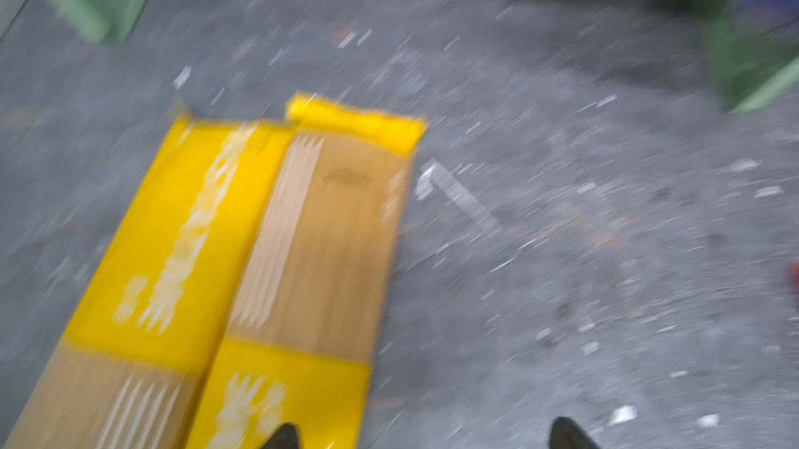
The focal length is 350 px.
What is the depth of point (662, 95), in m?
0.282
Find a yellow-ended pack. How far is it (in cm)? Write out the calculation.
Pixel: (292, 363)
Opposite edges: (228, 321), (374, 352)
Size in the image = √((374 − 228)² + (352 − 321)²) = 149 px
Physical size ≈ 8.1 cm
Distance from the camera = focal length × physical size / size in the image = 350 × 8.1 / 149 = 19.0 cm
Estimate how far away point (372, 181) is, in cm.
22.2
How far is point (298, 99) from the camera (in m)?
0.250
